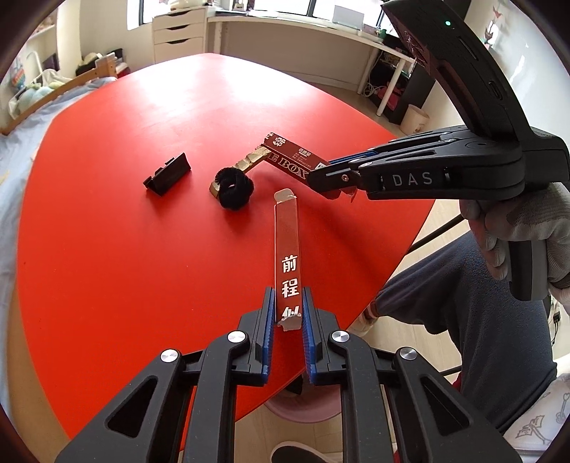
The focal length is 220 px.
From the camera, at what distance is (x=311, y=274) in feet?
0.482

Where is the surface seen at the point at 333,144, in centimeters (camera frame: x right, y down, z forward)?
(5.4, -11.4, 23.7)

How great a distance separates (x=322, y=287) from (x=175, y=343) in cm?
10.1

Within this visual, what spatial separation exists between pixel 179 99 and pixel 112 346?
1.103 feet

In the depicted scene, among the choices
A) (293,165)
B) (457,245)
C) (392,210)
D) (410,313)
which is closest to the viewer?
(293,165)

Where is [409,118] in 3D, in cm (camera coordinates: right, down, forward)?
(92.8, -93.4, 128.8)

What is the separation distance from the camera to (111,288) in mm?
114

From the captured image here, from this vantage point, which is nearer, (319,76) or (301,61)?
(301,61)

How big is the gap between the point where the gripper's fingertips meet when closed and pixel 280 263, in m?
0.022

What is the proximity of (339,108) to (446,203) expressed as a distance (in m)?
1.148

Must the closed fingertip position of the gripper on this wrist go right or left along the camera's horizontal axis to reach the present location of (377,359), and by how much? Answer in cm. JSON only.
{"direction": "right", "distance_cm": 3.4}

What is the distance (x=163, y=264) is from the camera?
13.2 centimetres

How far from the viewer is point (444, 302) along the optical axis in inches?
10.11

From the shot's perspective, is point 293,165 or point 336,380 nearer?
point 336,380

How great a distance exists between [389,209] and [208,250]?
0.165 m

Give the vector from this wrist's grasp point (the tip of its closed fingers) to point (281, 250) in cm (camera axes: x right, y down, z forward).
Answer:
(-0.3, -2.9, 0.4)

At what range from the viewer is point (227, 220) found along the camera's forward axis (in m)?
0.159

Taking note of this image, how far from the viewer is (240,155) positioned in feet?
0.656

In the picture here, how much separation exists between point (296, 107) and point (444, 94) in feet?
5.322

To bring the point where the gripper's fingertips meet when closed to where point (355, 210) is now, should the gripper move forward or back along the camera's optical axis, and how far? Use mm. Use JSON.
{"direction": "forward", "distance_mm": 54}

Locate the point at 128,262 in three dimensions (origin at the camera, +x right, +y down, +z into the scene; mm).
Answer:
(-114, 15, 127)

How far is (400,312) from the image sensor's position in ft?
1.172

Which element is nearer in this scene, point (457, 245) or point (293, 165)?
point (293, 165)

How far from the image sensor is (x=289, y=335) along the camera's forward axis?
0.404 ft

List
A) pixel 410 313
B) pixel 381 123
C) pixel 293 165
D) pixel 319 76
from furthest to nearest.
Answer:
pixel 319 76 → pixel 381 123 → pixel 410 313 → pixel 293 165

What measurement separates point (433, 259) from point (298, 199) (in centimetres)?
27.6

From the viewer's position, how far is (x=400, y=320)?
0.374m
